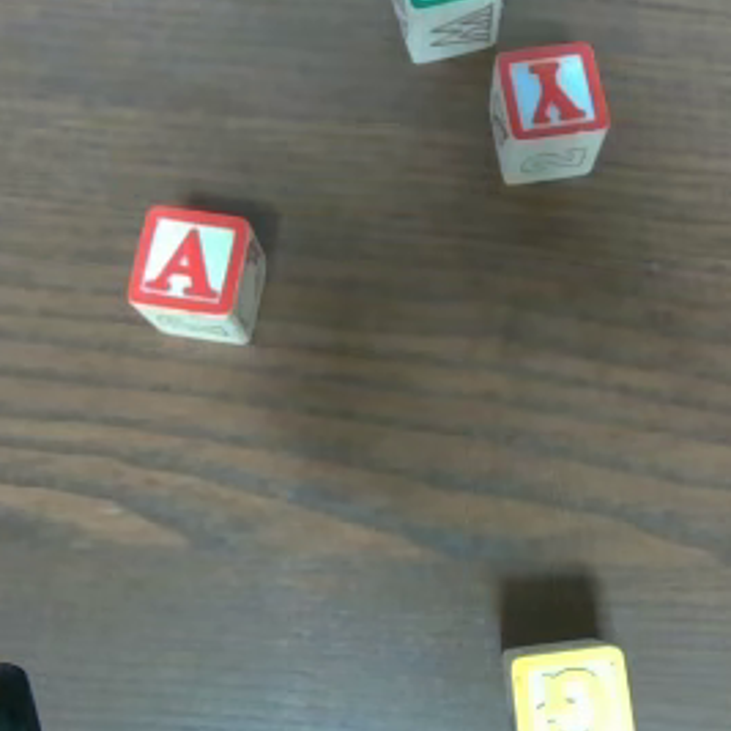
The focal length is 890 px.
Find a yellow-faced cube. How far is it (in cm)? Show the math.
Pixel: (562, 677)
Opposite edges: (517, 715), (628, 700)
Size in the image = √((628 − 517)² + (715 − 700)²) = 112 px
True size ≈ 2.9 cm
Distance = focal length × true size / size in the image = 890 × 2.9 / 112 = 23.0 cm
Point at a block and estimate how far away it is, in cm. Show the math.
Pixel: (198, 280)
Opposite edges: (135, 264), (262, 286)
Size in the image = √((262 − 135)² + (286 − 264)²) = 129 px
True size ≈ 3.6 cm
Distance = focal length × true size / size in the image = 890 × 3.6 / 129 = 24.8 cm
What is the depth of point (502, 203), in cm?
29.1
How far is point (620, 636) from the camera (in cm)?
26.5
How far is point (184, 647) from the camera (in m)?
0.26
